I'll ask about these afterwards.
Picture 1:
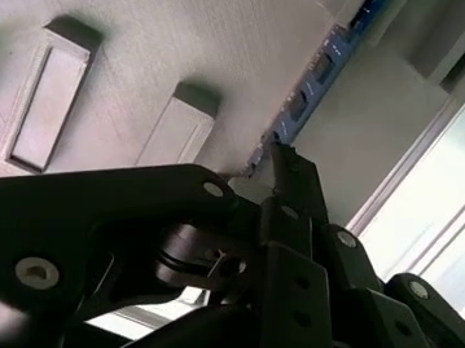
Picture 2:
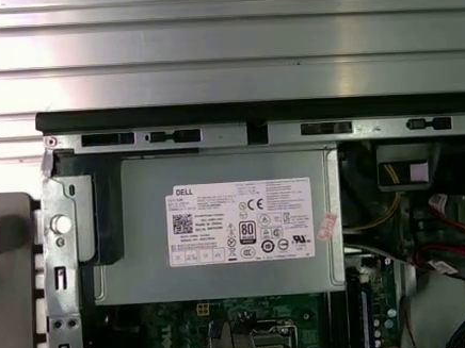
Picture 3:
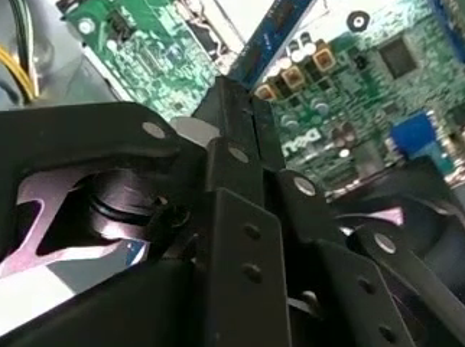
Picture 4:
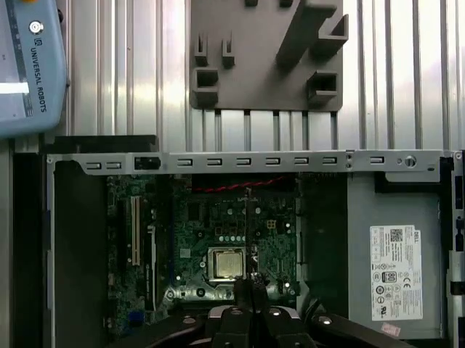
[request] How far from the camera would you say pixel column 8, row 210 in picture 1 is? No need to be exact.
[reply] 84 mm
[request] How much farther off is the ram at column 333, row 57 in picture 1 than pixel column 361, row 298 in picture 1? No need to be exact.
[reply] 64 mm
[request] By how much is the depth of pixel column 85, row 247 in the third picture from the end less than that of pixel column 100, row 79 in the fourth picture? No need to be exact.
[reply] 180 mm
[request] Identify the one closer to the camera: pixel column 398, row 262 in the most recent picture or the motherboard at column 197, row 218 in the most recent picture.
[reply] Pixel column 398, row 262 in the most recent picture
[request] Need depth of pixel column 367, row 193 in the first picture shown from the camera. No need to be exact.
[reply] 211 mm
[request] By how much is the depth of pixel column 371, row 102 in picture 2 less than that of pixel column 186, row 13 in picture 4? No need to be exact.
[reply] 164 mm
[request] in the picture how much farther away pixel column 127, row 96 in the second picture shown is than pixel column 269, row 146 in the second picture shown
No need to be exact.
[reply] 153 mm
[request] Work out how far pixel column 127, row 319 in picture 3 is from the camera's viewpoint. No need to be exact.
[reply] 76 mm
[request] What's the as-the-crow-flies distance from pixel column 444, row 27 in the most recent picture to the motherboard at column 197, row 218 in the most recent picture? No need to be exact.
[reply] 430 mm
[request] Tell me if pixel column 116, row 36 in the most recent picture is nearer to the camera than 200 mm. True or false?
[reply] False
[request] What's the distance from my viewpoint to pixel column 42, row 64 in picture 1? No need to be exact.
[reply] 176 mm
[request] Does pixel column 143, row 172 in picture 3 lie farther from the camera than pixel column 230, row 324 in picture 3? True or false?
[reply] True
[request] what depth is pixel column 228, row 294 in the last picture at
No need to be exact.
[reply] 370 mm
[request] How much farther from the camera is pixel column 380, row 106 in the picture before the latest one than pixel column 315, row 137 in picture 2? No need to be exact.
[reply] 103 mm
